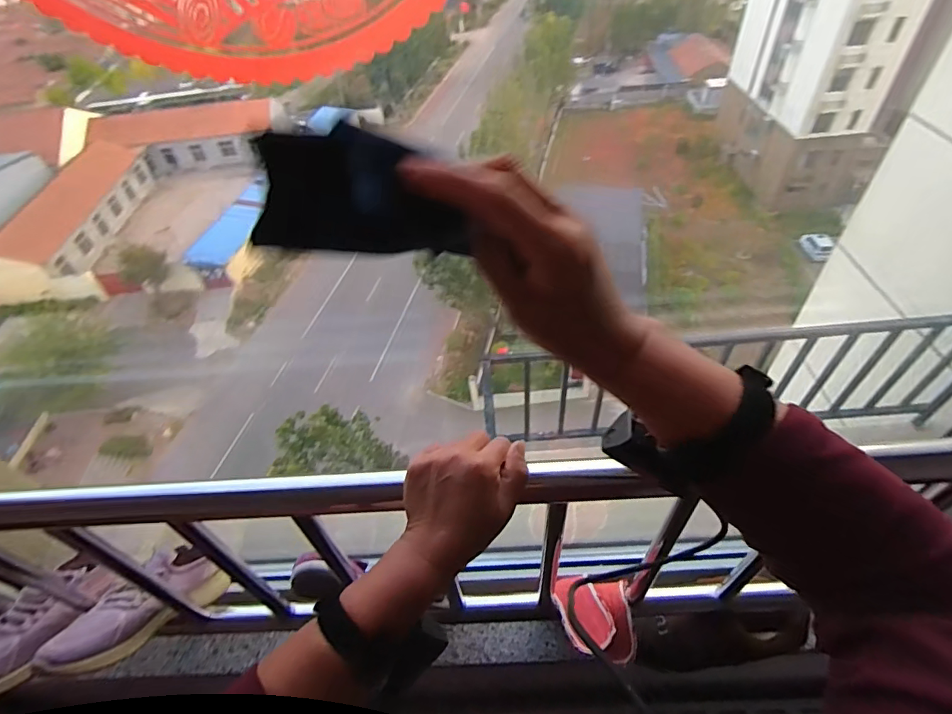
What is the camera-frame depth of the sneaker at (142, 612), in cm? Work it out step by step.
Edge pixels: (39, 669), (210, 561)
True size across the view ≈ 27.4 cm
Size in pixels = √((210 - 39)² + (669 - 561)²) = 202 px
Focal length ≈ 500 px
Depth = focal length · true size / size in pixels = 500 · 27.4 / 202 = 67.8 cm
